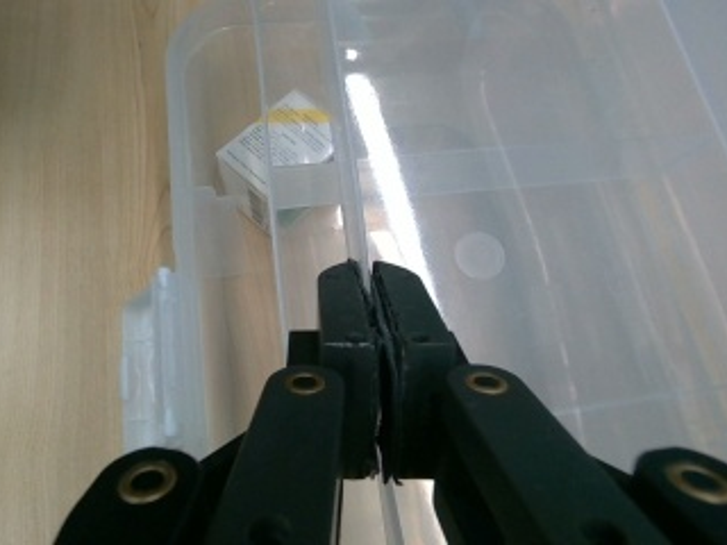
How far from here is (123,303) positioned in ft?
0.875

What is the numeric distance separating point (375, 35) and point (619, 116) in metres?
0.143

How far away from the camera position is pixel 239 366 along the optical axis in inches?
10.52

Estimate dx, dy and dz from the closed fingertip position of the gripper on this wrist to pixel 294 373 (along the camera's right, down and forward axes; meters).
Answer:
(-0.010, 0.009, -0.039)

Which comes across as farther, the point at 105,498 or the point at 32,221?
the point at 32,221

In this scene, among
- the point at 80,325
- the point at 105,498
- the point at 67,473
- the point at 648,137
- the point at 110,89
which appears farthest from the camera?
the point at 110,89

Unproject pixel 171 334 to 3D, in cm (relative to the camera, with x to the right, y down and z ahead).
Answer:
(-7.3, 2.4, 18.2)

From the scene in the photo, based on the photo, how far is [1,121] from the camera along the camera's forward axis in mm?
296

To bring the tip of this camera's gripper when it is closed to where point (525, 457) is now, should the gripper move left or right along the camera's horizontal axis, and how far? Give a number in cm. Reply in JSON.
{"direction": "right", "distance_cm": 2.0}

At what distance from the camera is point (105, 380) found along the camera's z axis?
0.833 ft

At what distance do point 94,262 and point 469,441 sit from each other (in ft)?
0.889

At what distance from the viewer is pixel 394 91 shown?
0.232 metres

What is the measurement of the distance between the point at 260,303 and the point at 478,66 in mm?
169

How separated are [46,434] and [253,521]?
252 millimetres

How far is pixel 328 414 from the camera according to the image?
6.6cm

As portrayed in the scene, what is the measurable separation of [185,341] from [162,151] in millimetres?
172

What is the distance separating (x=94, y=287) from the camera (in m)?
0.270

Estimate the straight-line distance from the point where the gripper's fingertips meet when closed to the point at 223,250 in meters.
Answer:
0.195

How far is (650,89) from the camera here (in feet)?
0.921

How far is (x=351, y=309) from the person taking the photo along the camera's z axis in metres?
0.091

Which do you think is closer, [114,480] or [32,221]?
[114,480]

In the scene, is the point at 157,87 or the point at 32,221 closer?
the point at 32,221

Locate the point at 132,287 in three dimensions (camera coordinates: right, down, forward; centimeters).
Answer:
(-13.2, 0.8, 27.3)

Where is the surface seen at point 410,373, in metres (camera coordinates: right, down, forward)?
(0.007, 0.016, 0.079)

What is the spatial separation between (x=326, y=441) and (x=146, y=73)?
338 mm

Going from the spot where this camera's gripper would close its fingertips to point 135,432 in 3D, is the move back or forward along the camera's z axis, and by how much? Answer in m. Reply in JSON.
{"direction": "forward", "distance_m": 0.133}

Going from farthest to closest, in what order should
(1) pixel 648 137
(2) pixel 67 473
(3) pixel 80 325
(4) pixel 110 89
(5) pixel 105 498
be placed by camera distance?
(4) pixel 110 89, (1) pixel 648 137, (3) pixel 80 325, (2) pixel 67 473, (5) pixel 105 498
